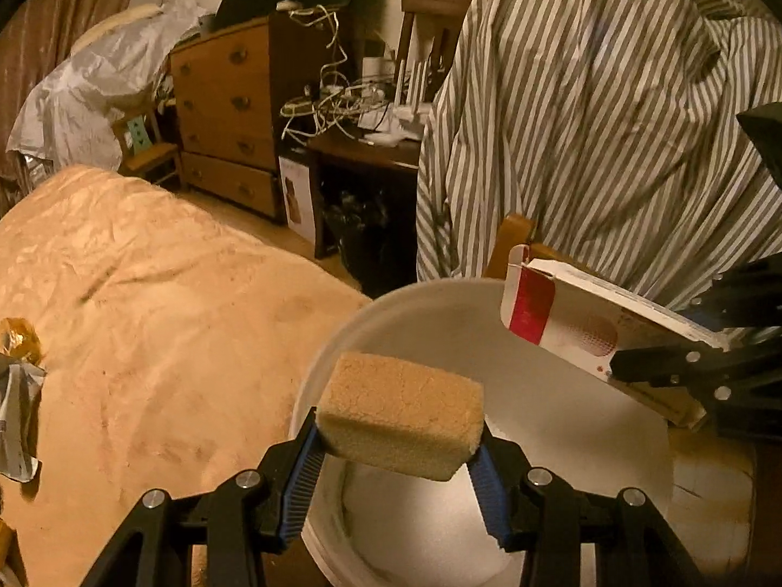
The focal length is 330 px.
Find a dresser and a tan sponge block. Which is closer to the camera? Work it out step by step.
Dresser: at (235, 76), depth ≈ 82.2 cm
Tan sponge block: at (389, 413), depth ≈ 9.7 cm
Depths: 9.7 < 82.2
Answer: tan sponge block
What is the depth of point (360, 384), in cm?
10.3
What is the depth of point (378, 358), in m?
0.11
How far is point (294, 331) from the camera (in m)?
0.24
